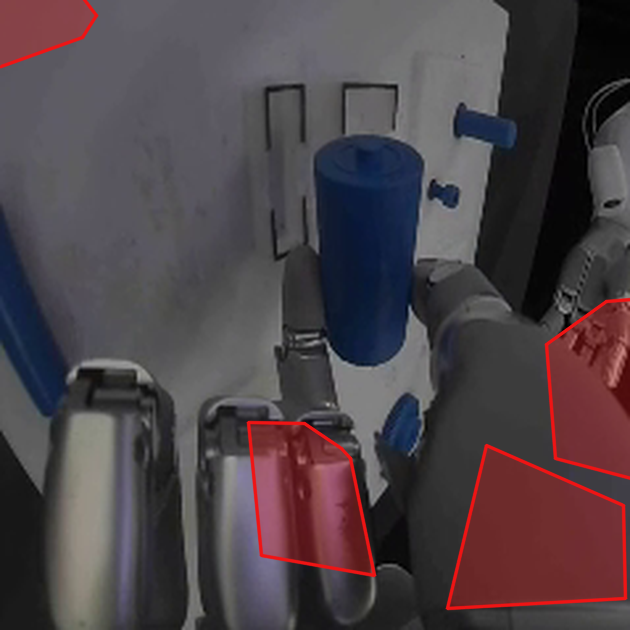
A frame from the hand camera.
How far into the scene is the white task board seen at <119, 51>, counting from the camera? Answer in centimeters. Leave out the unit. 9.4
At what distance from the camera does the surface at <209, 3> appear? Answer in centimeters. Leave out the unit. 10.8
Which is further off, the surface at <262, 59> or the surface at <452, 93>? surface at <452, 93>
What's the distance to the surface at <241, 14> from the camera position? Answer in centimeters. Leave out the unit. 11.7
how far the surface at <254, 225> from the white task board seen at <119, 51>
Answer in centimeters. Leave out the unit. 7.6
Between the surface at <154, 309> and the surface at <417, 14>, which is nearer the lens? surface at <154, 309>
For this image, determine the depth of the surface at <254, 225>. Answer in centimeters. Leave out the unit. 15.1
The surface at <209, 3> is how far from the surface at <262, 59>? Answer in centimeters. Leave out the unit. 2.8
